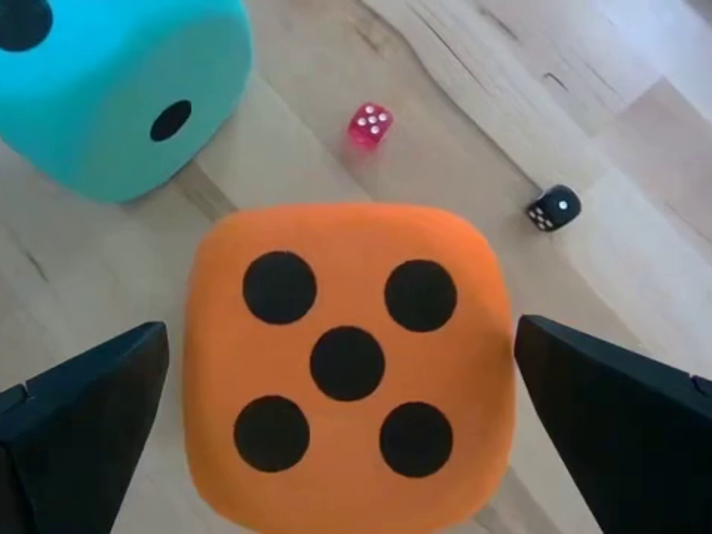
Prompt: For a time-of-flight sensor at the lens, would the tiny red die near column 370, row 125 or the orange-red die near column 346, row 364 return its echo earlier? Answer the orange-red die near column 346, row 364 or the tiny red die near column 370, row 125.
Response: The orange-red die.

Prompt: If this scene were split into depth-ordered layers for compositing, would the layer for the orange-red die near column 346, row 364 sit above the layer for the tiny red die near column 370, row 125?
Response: Yes.

